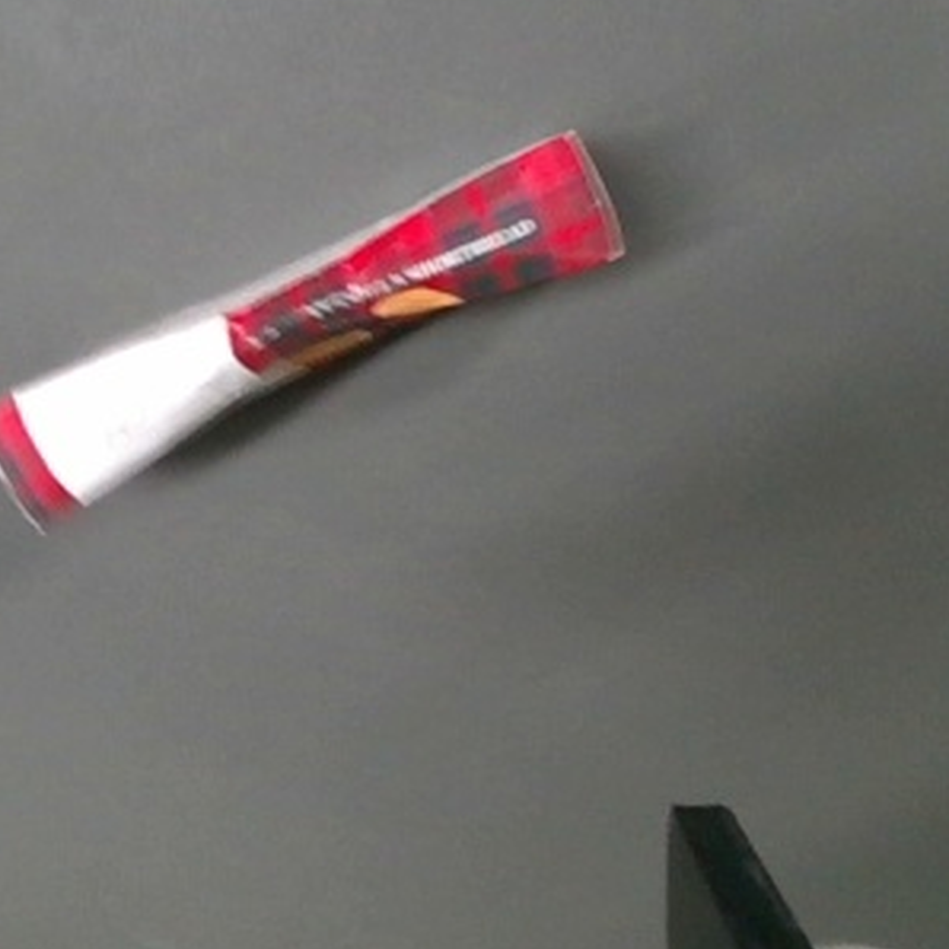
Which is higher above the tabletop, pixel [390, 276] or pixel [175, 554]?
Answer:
Pixel [390, 276]
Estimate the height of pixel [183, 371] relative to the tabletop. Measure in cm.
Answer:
About 10.7 centimeters
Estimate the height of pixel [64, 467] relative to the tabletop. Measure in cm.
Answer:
About 10.5 centimeters
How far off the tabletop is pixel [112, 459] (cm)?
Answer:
About 10.5 centimeters
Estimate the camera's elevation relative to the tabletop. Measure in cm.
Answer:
About 47.0 centimeters
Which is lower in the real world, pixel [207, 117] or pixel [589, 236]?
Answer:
Pixel [207, 117]
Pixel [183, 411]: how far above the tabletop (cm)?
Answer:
About 10.6 centimeters
